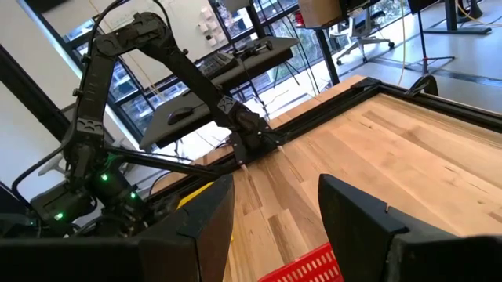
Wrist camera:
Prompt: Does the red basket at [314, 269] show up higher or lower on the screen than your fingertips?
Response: Lower

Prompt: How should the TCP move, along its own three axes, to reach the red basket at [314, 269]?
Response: Right by 0.065m / down by 0.213m / forward by 0.150m

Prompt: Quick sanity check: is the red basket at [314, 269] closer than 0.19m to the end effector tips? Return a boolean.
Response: False

